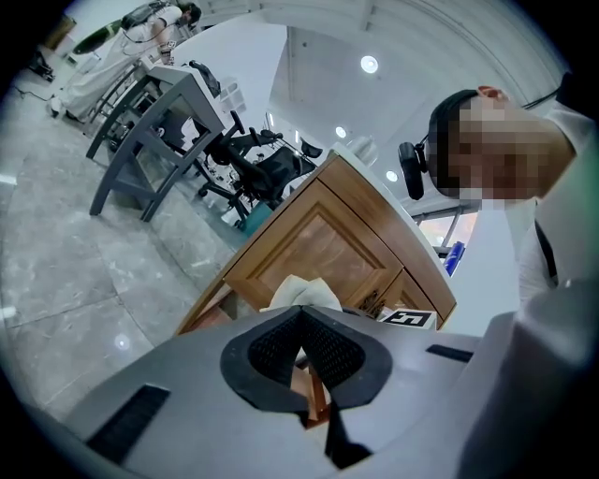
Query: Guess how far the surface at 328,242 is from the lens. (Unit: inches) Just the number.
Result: 11.1
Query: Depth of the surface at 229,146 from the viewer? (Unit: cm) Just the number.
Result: 104.2
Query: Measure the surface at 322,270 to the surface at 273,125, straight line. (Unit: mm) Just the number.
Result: 8894
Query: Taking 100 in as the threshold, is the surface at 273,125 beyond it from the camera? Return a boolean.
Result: true
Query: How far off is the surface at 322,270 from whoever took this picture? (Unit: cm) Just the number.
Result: 28.0
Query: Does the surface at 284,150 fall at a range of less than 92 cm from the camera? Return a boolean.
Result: false
